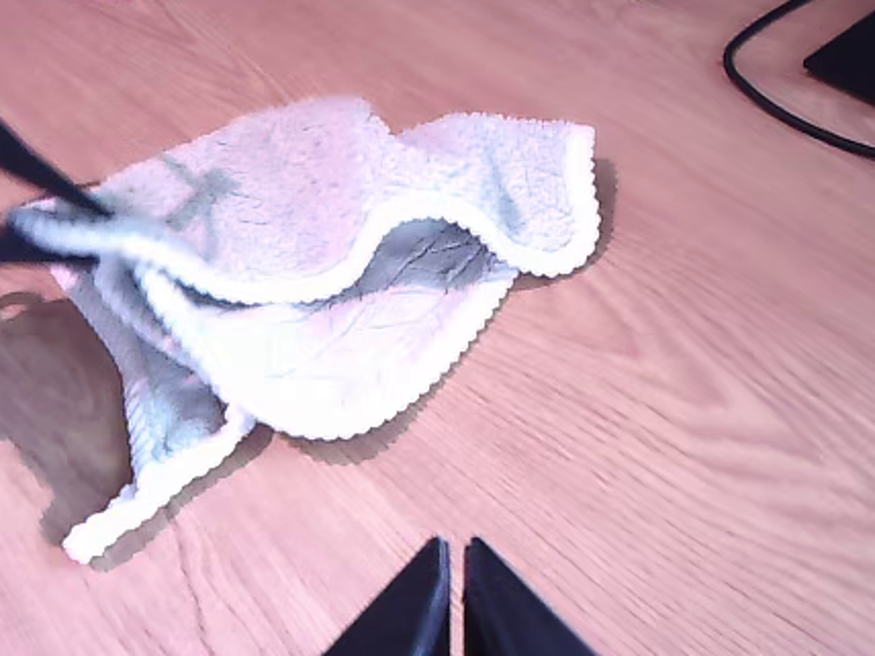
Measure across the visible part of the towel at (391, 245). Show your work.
True span ≈ 20.6 cm
Edges: (115, 359), (592, 164)
Span in the image = √((592 − 115)² + (359 − 164)²) = 515 px
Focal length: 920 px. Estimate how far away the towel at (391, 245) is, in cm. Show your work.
Depth = focal length × true span ÷ span in the image = 920 × 20.6 ÷ 515 = 36.8 cm
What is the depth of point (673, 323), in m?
0.341
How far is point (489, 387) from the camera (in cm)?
33.7
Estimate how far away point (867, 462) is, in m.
0.292
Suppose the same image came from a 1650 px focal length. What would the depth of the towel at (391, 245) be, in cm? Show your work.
Depth = focal length × true span ÷ span in the image = 1650 × 20.6 ÷ 515 = 66.0 cm
